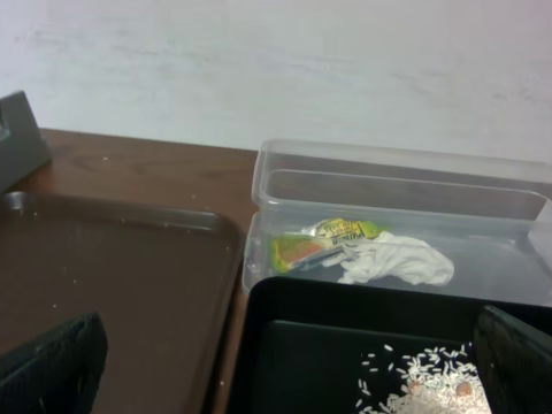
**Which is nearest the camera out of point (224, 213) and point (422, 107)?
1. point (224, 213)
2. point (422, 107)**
1.

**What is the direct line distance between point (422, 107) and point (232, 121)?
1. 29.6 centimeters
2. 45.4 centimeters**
1.

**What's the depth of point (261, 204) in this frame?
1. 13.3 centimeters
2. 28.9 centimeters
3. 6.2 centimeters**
2.

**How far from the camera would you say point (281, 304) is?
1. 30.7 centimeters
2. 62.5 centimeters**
1.

